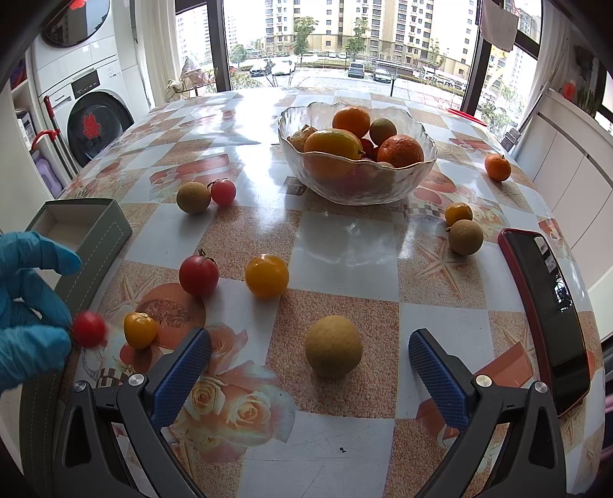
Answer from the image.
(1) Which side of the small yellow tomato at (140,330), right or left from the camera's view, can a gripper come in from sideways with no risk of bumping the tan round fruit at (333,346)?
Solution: left
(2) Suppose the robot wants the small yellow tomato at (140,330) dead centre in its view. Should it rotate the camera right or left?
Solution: left
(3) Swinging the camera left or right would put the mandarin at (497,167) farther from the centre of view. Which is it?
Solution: left
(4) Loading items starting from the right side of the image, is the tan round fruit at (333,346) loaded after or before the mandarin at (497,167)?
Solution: after
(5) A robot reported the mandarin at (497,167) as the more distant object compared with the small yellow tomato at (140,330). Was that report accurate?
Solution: yes
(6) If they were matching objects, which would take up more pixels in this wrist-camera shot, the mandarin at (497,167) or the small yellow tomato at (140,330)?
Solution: the small yellow tomato
